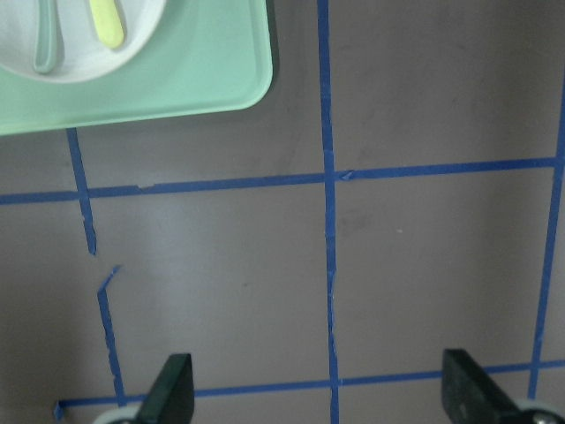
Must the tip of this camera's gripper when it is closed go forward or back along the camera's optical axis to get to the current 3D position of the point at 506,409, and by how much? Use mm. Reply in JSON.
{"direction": "back", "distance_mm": 52}

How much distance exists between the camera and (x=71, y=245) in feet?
1.355

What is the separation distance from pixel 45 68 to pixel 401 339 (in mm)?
451

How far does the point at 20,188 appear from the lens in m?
0.395

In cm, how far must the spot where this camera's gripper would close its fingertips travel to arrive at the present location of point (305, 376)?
33.5

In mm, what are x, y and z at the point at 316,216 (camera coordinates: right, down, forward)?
(33, 4, 418)

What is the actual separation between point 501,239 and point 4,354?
1.803 feet

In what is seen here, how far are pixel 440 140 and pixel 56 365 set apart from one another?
0.471 meters

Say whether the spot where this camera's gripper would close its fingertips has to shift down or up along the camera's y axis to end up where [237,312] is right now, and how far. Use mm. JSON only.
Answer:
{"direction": "down", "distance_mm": 49}

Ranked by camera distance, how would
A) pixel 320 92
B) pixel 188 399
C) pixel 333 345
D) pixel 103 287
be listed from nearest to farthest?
1. pixel 188 399
2. pixel 320 92
3. pixel 103 287
4. pixel 333 345

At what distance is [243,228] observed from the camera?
417 millimetres

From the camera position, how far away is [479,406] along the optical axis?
116mm

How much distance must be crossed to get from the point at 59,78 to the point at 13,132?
6.4 centimetres

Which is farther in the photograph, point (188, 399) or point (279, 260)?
point (279, 260)

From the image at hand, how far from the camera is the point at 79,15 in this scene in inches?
14.00

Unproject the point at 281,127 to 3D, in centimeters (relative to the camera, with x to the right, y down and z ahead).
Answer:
(-0.2, -8.2, 39.2)

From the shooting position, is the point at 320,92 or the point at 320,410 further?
the point at 320,410

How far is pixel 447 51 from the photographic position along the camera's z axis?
38.0 centimetres

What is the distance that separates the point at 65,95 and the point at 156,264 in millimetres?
181

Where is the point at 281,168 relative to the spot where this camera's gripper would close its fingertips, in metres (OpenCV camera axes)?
(-0.015, -0.102, 0.242)

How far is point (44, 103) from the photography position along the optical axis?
37.4 centimetres

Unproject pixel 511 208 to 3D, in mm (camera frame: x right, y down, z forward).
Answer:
(237, -5, 426)

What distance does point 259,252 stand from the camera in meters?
0.425

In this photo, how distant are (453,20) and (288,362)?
15.20 inches

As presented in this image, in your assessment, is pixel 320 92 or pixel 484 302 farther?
pixel 484 302

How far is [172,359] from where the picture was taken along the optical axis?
140mm

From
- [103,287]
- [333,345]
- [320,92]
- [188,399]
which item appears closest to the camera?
[188,399]
